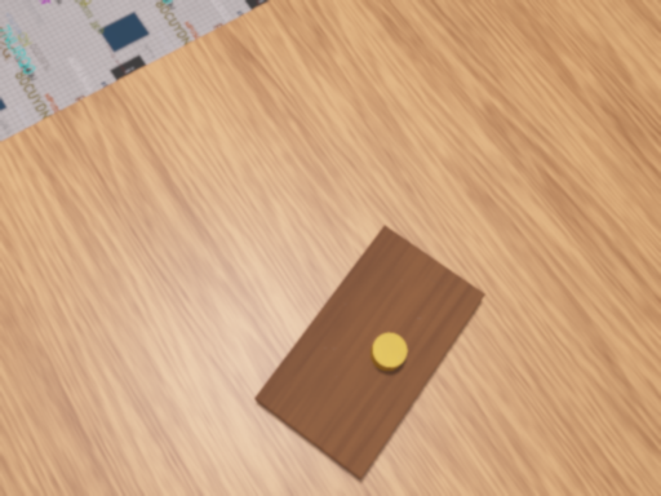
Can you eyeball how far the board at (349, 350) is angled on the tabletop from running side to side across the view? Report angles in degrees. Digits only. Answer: 54
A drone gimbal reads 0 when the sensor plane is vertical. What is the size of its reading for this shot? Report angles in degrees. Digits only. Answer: 71
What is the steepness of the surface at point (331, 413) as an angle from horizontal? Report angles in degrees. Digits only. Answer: 0
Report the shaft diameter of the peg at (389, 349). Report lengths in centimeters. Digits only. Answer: 1.2
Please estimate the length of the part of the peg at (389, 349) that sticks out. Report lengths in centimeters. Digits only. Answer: 0.9
